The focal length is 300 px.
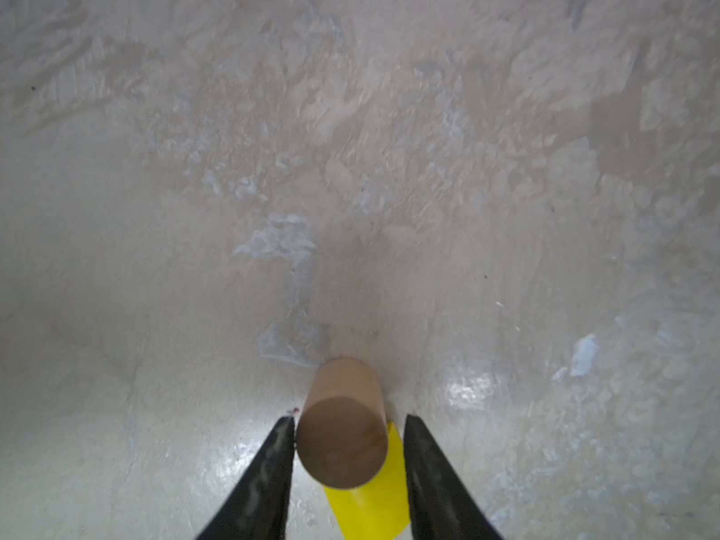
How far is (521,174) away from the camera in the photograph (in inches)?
4.56

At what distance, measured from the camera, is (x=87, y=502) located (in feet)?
0.431

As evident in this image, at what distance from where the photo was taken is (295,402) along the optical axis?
125 mm

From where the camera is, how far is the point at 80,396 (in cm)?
12.8

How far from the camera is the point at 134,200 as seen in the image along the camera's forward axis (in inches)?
4.74

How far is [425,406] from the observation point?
0.406 feet

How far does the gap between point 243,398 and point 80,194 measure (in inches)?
4.06

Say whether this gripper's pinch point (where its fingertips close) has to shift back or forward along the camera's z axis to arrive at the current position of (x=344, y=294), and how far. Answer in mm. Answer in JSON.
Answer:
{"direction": "forward", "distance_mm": 26}

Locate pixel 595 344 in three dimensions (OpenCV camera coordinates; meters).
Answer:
(0.090, 0.027, 0.120)

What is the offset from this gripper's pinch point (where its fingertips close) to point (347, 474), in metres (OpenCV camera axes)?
(0.000, 0.012, 0.003)

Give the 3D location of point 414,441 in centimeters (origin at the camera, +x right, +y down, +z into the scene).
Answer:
(1.5, 4.5, 8.7)

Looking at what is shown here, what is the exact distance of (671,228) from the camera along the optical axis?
0.116 meters

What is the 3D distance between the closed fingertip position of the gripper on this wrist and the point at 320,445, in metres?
0.009

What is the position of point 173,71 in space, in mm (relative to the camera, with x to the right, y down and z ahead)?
(-73, -73, 116)

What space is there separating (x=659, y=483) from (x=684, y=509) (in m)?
0.014

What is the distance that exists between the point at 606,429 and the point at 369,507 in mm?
96

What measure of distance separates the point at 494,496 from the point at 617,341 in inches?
2.94

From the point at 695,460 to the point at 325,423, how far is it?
145mm

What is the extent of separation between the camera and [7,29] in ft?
0.381

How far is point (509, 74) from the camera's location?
113mm

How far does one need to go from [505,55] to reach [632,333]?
0.109 meters

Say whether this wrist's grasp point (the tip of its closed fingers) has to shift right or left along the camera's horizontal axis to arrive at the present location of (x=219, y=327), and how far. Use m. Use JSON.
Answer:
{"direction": "left", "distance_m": 0.054}
